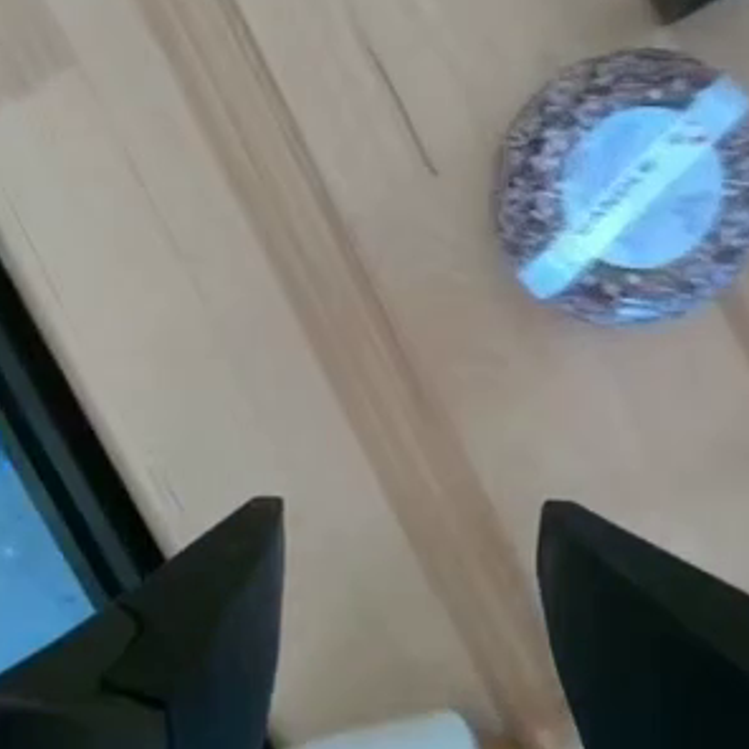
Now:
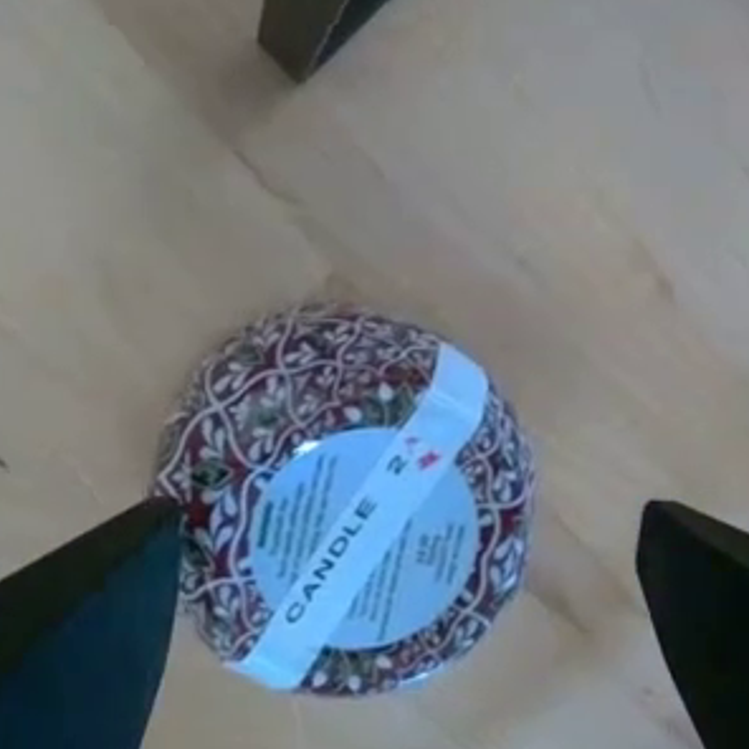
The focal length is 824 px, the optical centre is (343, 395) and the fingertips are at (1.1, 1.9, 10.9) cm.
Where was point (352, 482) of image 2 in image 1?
[642, 144]
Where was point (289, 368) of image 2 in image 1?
[617, 63]
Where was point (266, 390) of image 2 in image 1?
[598, 74]
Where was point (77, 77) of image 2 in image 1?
out of view
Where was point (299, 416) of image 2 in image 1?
[618, 90]
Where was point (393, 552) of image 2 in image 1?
[657, 202]
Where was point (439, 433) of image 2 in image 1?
[709, 122]
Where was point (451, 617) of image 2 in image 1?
[690, 259]
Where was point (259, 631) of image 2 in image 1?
[556, 235]
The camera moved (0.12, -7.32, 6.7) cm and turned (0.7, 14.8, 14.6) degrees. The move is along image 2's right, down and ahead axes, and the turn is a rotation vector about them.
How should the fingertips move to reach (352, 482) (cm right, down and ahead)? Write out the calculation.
Match in image 1: (642, 144)
Lens distortion: small
With the camera's turn undone = (642, 144) rotated by (-0.7, -14.8, -14.6) degrees = (352, 129)
Disparity in y = 129 - 482 = -353 px
Pixels from centre = 129 - 395 = -266 px
Depth = (focal length * move down - pixels from centre * move ahead) / disparity = (824 * (-7.32) - (-266) * 6.7) / (-353) = (-6031.68 - (-1782.2)) / (-353) = -4249.48 / (-353) = 12.0 cm
Right of the camera = (x - centre x) * depth / focal length = (352 - 343) * 12.0 / 824 = 0.1 cm
Down from the camera = (y - centre y) * depth / focal length = (482 - 395) * 12.0 / 824 = 1.3 cm
From the fingertips = (right, down, depth) - fingertips = (0.1, 1.3, 12.0) - (1.1, 1.9, 10.9) = (-1.0, -0.6, 1.1) cm
Between the fingers? maybe
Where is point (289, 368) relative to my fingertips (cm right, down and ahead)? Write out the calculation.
Match in image 1: (617, 63)
Lens distortion: small
With the camera's turn undone = (617, 63) rotated by (-0.7, -14.8, -14.6) degrees = (310, 57)
Disparity in y = 57 - 368 = -311 px
Pixels from centre = 57 - 395 = -338 px
Depth = (focal length * move down - pixels from centre * move ahead) / disparity = (824 * (-7.32) - (-338) * 6.7) / (-311) = (-6031.68 - (-2264.6)) / (-311) = -3767.08 / (-311) = 12.1 cm
Right of the camera = (x - centre x) * depth / focal length = (289 - 343) * 12.1 / 824 = -0.8 cm
Down from the camera = (y - centre y) * depth / focal length = (368 - 395) * 12.1 / 824 = -0.4 cm
From the fingertips = (right, down, depth) - fingertips = (-0.8, -0.4, 12.1) - (1.1, 1.9, 10.9) = (-1.9, -2.3, 1.2) cm
Between the fingers? no
